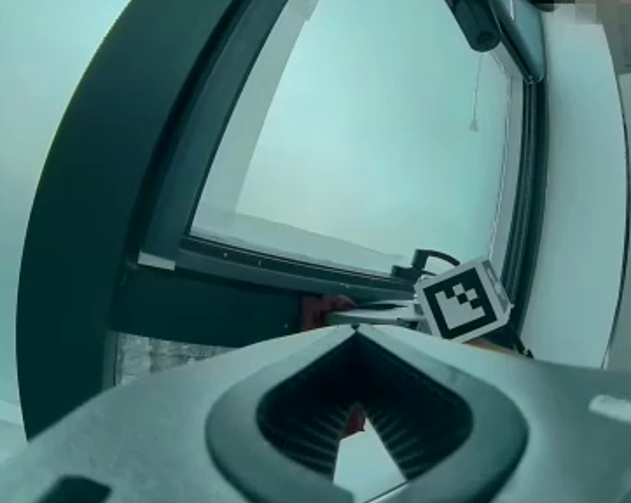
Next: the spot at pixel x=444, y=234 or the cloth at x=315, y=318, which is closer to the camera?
I'd say the cloth at x=315, y=318.

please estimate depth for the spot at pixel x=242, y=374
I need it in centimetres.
About 8.1 centimetres from the camera.

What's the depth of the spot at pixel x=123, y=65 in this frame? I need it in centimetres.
It's roughly 14.6 centimetres from the lens.

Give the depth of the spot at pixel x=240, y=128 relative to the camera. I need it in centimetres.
I'd say 30.5 centimetres.

